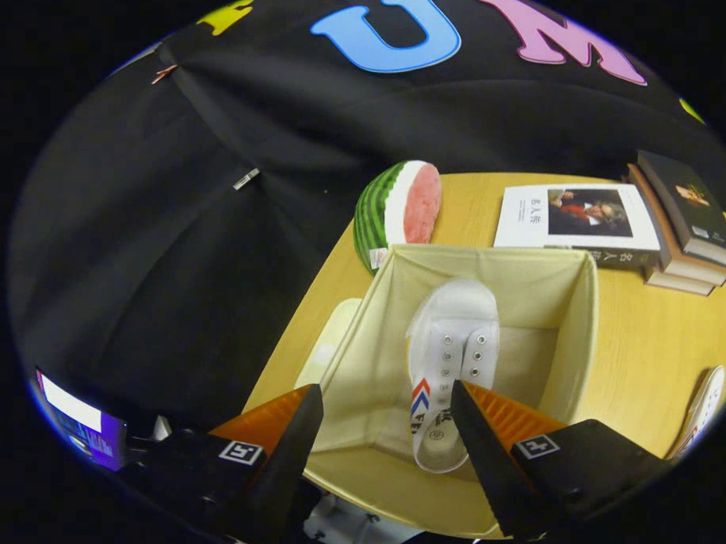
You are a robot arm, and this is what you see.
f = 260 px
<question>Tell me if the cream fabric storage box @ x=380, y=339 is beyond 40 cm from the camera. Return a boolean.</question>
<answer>False</answer>
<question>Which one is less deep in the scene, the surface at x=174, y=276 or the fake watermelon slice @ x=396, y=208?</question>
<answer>fake watermelon slice @ x=396, y=208</answer>
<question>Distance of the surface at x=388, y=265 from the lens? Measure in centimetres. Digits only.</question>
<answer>28.0</answer>
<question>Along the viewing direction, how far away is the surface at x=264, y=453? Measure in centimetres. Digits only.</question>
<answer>6.6</answer>
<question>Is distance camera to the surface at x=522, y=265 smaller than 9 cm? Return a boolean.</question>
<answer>False</answer>
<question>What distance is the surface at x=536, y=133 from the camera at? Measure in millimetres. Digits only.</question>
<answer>458</answer>
